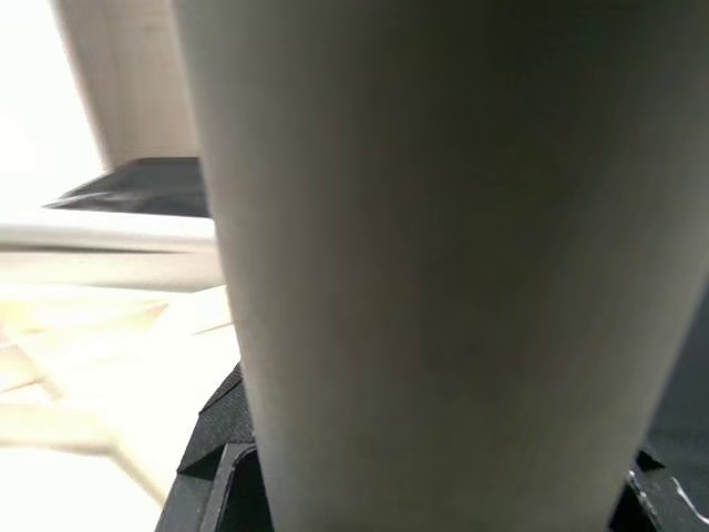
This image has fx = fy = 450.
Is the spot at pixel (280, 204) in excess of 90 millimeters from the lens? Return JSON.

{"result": false}

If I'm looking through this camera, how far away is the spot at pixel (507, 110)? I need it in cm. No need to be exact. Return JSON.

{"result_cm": 5}

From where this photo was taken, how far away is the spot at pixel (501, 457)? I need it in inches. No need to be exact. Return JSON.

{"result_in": 2}

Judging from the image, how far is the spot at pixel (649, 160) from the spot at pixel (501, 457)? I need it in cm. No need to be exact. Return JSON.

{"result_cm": 4}

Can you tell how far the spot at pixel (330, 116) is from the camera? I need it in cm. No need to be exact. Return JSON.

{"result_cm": 5}

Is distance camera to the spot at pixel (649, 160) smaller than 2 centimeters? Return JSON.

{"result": false}

